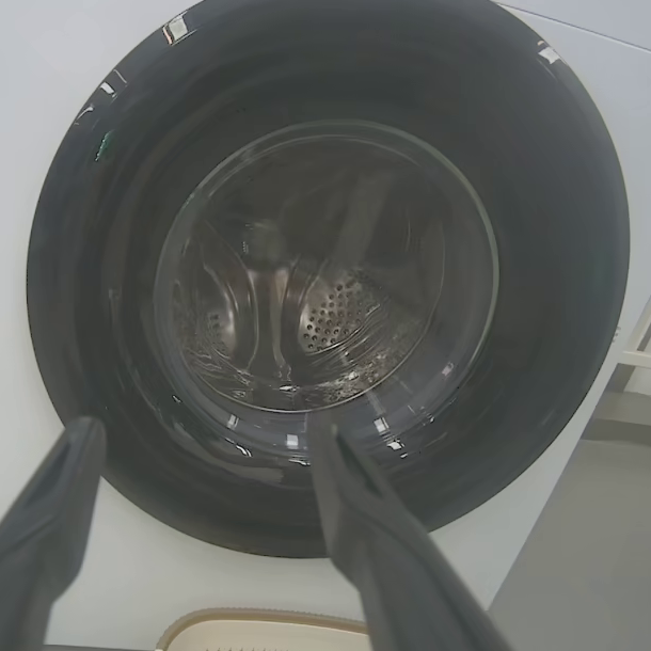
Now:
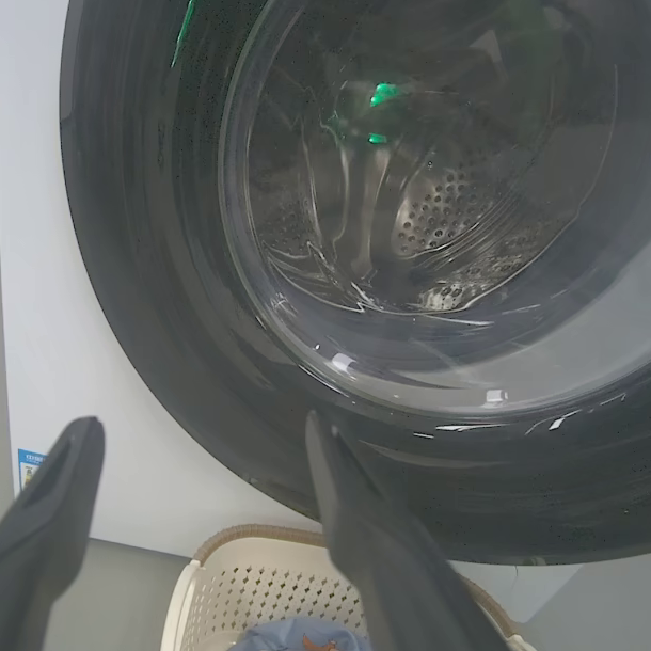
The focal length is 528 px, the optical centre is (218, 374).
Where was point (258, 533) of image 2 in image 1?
[214, 615]
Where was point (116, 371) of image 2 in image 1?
hidden
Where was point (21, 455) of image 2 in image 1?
out of view
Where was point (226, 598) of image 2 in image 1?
out of view
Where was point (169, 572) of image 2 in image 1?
out of view
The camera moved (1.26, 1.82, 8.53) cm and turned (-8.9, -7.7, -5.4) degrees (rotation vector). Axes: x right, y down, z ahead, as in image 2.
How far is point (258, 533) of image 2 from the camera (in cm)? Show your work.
Match in image 1: (214, 615)
Lens distortion: small
Without the rotation = (214, 615) rotated by (8.9, 7.7, 5.4) degrees = (266, 525)
Shift in x = 266 - 258 = 8 px, too small to triangulate
Estimated depth: about 48.9 cm
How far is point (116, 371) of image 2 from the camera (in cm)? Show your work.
Match in image 1: hidden, so can't triangulate
Estimated depth: about 45.2 cm
